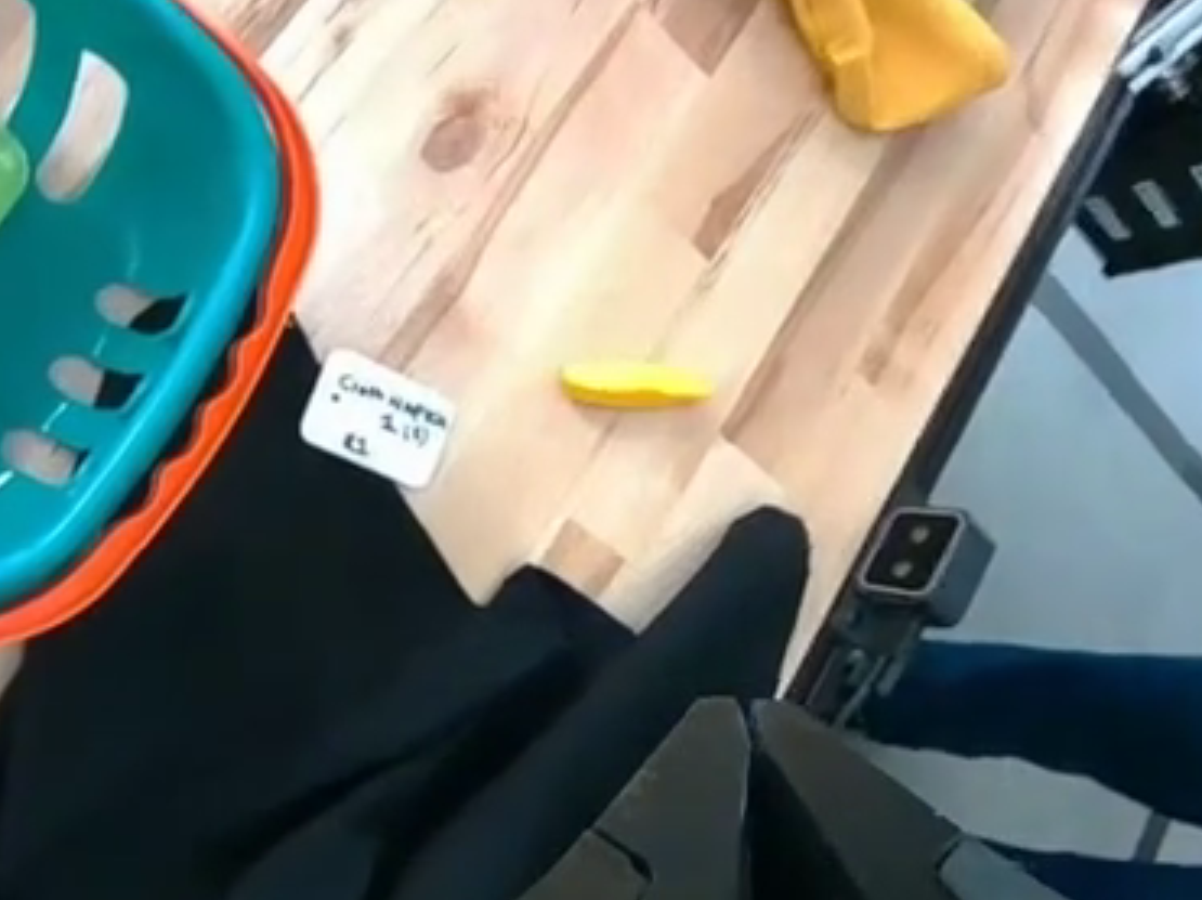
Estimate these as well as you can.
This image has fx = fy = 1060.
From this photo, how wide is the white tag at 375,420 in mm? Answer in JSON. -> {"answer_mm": 34}
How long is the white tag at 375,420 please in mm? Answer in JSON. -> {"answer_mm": 49}
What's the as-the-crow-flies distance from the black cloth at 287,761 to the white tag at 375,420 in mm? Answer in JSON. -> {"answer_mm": 122}
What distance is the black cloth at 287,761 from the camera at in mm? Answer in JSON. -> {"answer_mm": 352}
